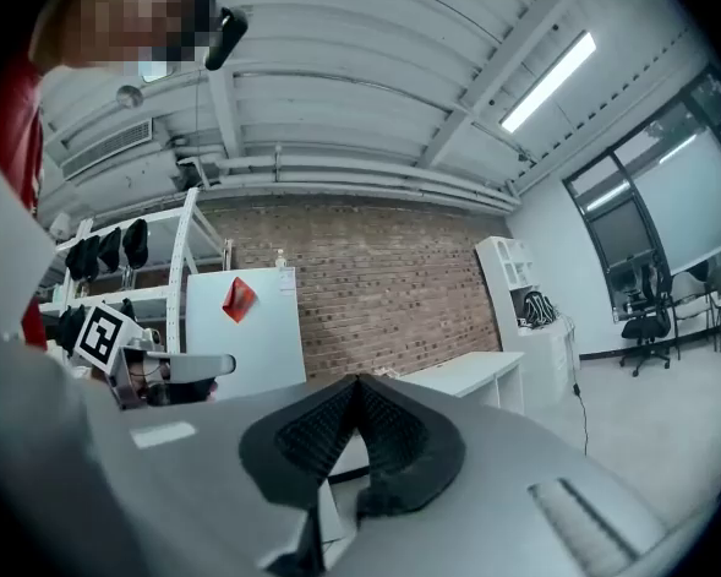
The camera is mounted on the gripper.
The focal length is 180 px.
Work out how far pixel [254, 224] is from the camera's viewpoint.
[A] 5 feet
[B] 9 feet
[A]
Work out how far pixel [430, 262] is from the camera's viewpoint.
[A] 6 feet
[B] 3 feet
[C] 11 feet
[A]
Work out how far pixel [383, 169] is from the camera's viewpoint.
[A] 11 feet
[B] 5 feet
[B]
